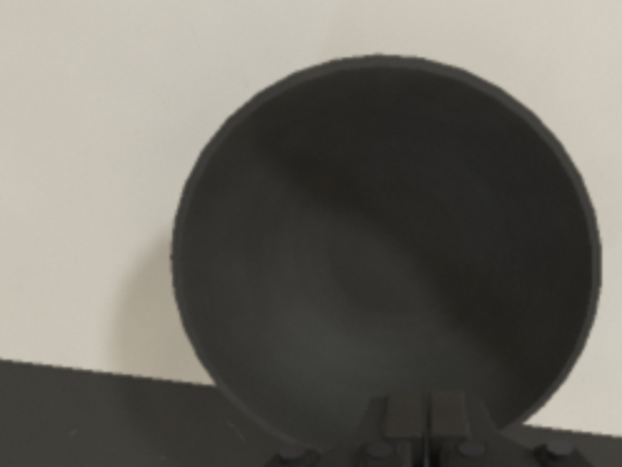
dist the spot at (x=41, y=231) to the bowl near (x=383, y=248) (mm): 135
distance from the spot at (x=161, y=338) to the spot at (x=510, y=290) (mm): 147
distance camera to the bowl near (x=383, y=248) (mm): 211
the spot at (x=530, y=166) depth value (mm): 169
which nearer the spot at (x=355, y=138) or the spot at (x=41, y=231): spot at (x=355, y=138)
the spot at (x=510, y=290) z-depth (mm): 194
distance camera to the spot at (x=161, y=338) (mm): 242
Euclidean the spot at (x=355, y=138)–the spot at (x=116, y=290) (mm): 119
